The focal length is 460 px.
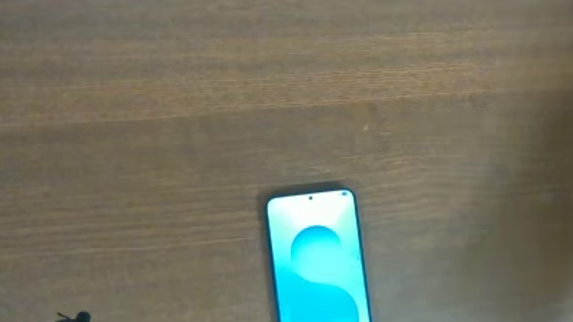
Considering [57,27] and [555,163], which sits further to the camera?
[555,163]

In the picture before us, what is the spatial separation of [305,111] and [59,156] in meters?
0.20

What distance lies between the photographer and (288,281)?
1.203 feet

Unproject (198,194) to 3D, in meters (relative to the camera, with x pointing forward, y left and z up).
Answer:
(0.378, 0.070, -0.027)

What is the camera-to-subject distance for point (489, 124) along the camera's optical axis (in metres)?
0.42

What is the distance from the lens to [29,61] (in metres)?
0.38

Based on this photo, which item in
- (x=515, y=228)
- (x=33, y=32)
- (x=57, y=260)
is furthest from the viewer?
(x=515, y=228)

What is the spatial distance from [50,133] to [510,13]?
16.60 inches

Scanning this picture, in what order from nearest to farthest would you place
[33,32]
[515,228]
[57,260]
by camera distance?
[57,260] → [33,32] → [515,228]

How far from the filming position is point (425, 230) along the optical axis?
1.301ft

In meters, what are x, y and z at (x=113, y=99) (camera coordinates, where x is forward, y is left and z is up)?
(0.382, 0.138, 0.049)

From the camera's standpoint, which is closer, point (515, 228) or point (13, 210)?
point (13, 210)

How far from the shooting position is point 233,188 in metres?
0.38

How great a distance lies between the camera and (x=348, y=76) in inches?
16.08

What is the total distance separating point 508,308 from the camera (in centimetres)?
39.5

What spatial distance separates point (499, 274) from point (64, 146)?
38.1cm

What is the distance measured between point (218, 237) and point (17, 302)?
0.507 feet

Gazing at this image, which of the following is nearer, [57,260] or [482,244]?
[57,260]

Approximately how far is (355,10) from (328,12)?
0.98 inches

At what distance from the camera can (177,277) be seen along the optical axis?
1.203 ft

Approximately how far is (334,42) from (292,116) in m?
0.08

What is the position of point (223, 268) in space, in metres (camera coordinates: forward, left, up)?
(0.372, 0.050, -0.087)

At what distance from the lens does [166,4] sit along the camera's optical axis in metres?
0.40
